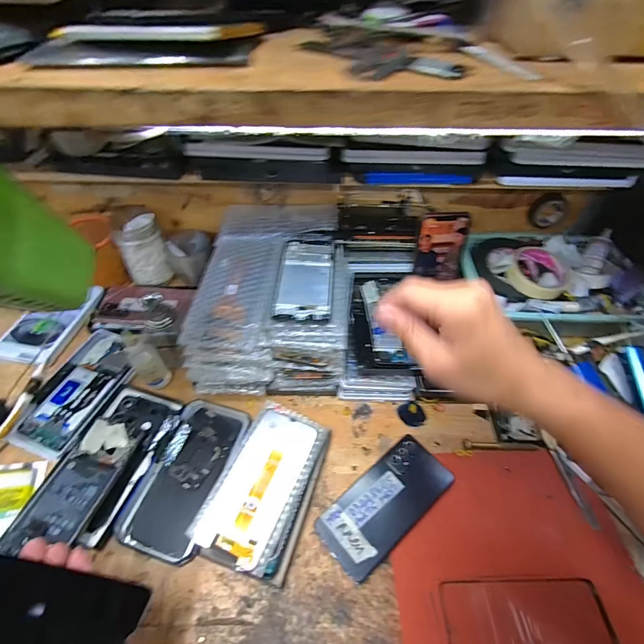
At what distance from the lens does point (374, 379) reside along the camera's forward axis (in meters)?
0.478

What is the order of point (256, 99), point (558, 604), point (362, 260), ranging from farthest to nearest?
point (362, 260), point (558, 604), point (256, 99)

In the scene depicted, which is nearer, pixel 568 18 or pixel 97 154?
pixel 568 18

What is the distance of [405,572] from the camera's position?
368 millimetres

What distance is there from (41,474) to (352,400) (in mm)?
394

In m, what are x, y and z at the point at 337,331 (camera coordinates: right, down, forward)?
(0.019, 0.012, 0.431)

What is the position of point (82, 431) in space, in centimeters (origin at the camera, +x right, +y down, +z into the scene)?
(-30.3, 13.8, 44.9)

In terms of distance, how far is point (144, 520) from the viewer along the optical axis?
0.393 meters

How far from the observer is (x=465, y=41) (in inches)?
8.15

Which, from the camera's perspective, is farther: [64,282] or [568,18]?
[64,282]

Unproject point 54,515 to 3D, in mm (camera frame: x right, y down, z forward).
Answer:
(-286, 207, 380)

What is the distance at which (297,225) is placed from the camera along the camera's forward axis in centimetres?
53.8

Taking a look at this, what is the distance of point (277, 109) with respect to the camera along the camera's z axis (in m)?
0.171

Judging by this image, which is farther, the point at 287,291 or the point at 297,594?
the point at 287,291

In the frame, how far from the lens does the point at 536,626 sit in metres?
0.344

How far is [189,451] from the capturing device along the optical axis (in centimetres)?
44.4

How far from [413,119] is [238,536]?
15.53 inches

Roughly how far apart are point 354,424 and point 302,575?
0.581ft

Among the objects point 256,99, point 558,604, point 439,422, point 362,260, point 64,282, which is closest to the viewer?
point 256,99

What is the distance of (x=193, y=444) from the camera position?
452mm

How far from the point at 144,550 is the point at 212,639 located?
0.362 feet

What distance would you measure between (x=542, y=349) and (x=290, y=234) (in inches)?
16.74

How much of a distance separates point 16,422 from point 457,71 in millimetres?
585
